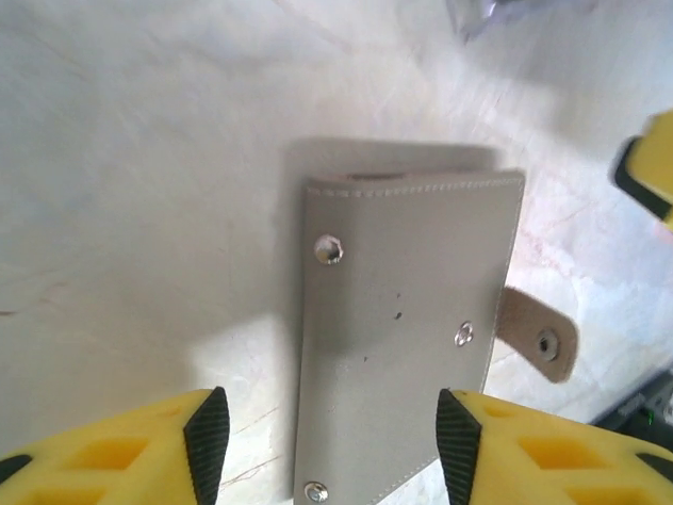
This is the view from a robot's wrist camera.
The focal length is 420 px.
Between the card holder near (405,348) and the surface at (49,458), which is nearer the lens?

surface at (49,458)

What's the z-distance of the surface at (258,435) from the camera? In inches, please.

4.6

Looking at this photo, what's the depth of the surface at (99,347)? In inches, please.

3.3

